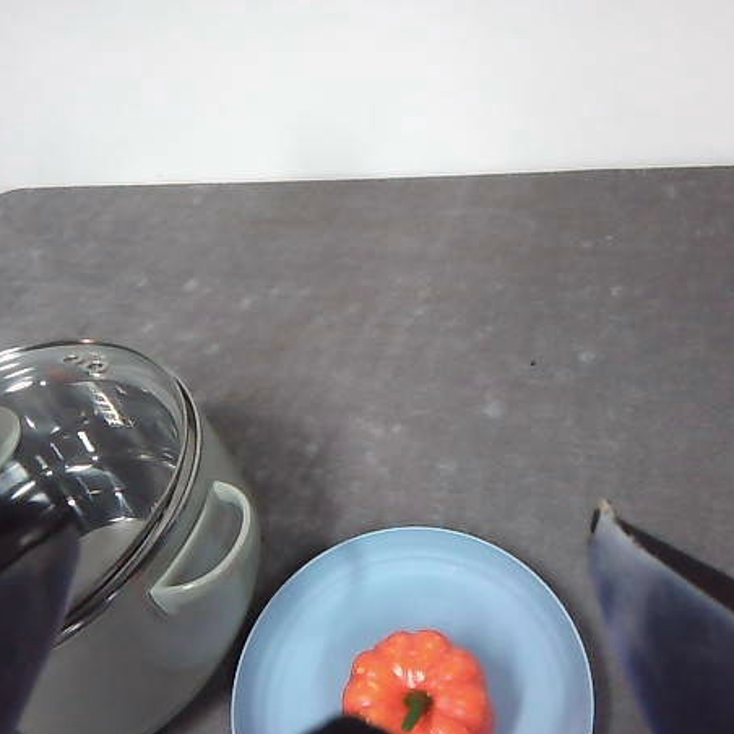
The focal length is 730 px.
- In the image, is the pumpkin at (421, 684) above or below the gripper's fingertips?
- Below.
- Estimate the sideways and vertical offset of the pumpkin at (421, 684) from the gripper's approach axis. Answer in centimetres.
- 4.4 centimetres to the right, 20.3 centimetres down.
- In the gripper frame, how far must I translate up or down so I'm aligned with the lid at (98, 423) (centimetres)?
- 13.5 centimetres down.
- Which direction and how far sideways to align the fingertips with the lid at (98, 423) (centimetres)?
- 16.5 centimetres to the left.
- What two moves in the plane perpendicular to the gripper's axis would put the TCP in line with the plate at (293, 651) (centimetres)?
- 2.6 centimetres to the left, 24.4 centimetres down.
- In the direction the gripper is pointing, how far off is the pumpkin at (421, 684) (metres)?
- 0.177 metres.
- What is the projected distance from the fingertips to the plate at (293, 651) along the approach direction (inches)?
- 9.7 inches.
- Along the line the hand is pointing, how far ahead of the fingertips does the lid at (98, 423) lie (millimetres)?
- 351 millimetres.
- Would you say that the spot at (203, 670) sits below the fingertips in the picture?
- Yes.
